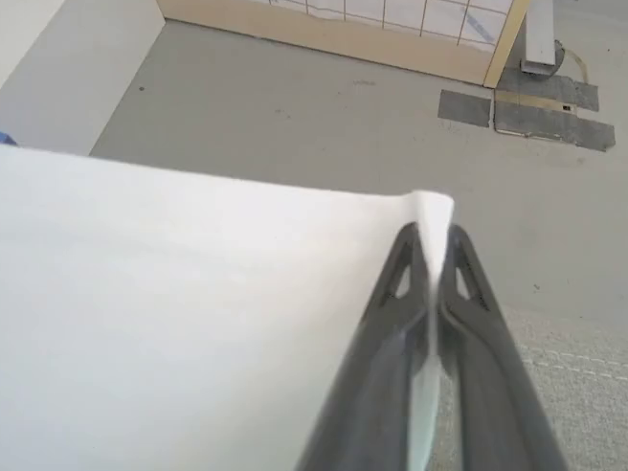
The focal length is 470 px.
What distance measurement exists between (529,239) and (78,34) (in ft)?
1.841

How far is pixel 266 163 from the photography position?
60.0 centimetres

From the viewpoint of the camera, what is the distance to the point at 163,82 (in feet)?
2.176

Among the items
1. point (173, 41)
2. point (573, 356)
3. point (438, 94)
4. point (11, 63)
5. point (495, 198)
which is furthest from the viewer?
point (173, 41)

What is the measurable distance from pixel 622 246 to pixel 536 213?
112 mm

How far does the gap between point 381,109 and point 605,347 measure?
49.5 centimetres

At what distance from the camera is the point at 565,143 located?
1.893 feet

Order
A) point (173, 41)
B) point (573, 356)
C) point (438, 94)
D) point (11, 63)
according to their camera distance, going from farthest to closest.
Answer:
1. point (173, 41)
2. point (438, 94)
3. point (11, 63)
4. point (573, 356)

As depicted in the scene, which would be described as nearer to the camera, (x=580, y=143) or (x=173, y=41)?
(x=580, y=143)

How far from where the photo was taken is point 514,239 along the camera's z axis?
0.532 m

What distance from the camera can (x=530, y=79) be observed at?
2.021ft

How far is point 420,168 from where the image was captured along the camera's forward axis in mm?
580

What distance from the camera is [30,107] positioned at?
1.718ft

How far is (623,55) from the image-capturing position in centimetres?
63.3

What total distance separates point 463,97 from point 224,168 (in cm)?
33.0

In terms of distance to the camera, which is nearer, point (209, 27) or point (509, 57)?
point (509, 57)

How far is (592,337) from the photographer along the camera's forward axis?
0.178m

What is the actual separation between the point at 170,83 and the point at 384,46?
289 millimetres

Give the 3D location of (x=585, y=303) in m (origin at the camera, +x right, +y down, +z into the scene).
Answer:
(0.307, 0.081, 0.495)

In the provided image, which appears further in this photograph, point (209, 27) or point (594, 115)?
point (209, 27)

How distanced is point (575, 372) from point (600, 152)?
0.522m

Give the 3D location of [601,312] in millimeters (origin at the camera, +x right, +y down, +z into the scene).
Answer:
(323, 91, 488)

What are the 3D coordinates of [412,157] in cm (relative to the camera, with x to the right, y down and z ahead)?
(12.5, -9.9, 58.7)
